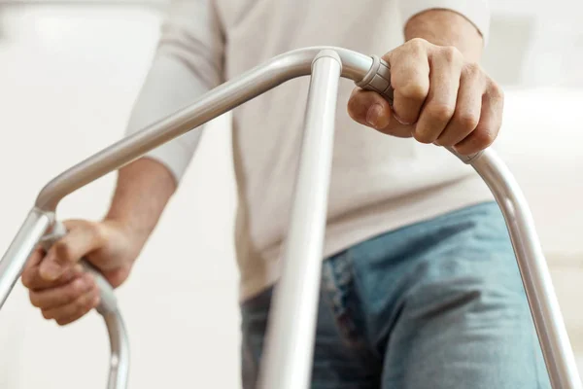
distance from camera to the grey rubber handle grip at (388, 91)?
821 millimetres

